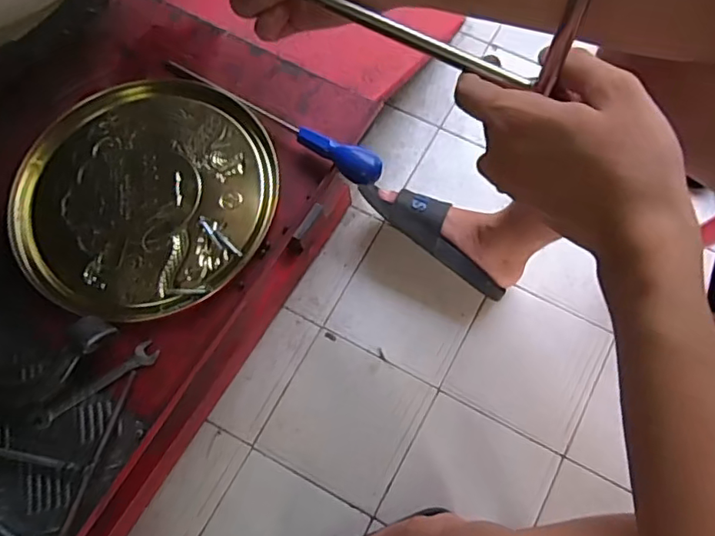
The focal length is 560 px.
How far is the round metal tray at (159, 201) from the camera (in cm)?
56.6
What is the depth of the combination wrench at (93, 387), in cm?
50.8
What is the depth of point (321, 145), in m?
0.56
